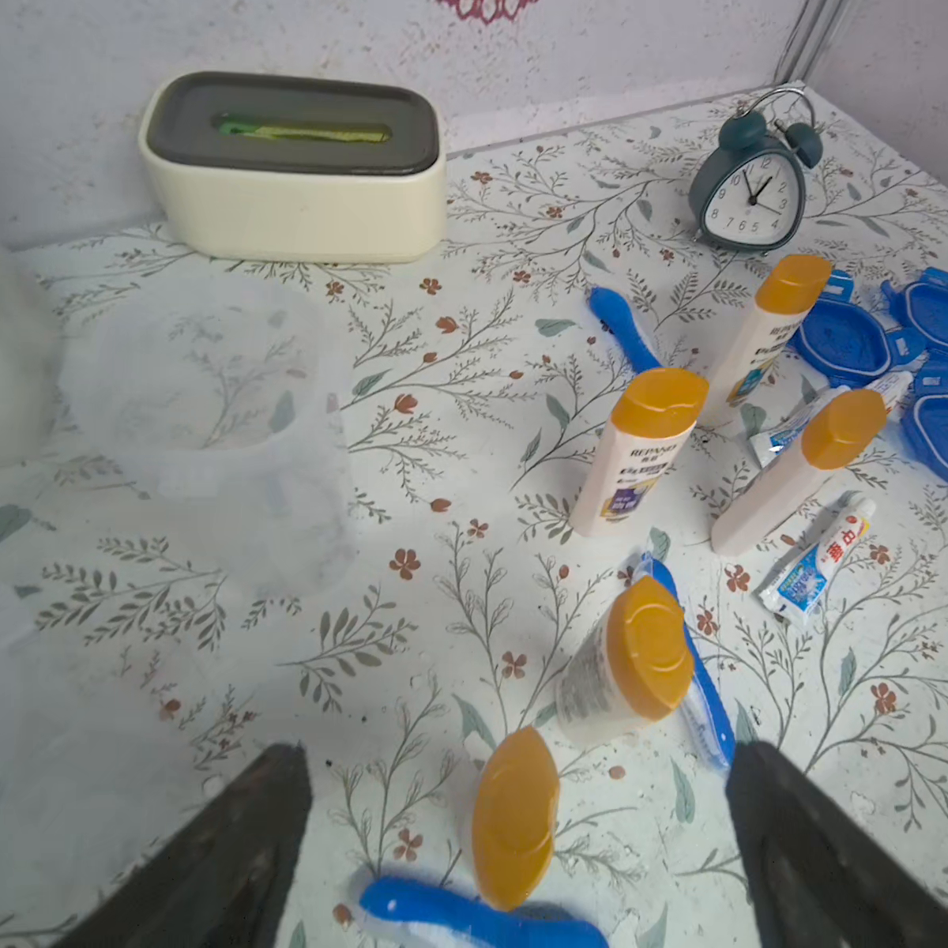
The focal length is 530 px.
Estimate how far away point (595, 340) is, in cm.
39.7
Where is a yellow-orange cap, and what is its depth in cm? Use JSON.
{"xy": [652, 660], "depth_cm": 17.0}
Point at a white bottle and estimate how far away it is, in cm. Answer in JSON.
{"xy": [794, 284], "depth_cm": 27.8}
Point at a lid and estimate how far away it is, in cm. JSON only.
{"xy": [657, 409], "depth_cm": 22.6}
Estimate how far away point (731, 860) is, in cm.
24.3
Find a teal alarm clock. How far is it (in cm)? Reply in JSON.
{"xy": [746, 195], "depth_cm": 43.2}
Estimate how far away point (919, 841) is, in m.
0.26
